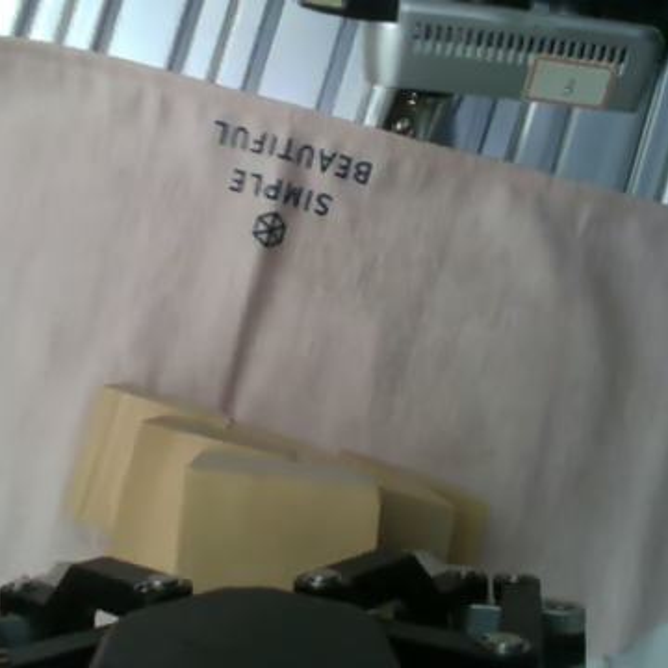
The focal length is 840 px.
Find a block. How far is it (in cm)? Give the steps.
Position in the image: (279, 513)
Endpoints: (182, 518), (376, 540)
Size in the image = √((376 - 182)² + (540 - 518)²) = 195 px
True size ≈ 5.9 cm
Distance = focal length · true size / size in the image = 840 · 5.9 / 195 = 25.4 cm
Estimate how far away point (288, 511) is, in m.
0.26
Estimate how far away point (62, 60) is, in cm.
41.9
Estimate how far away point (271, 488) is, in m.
0.26
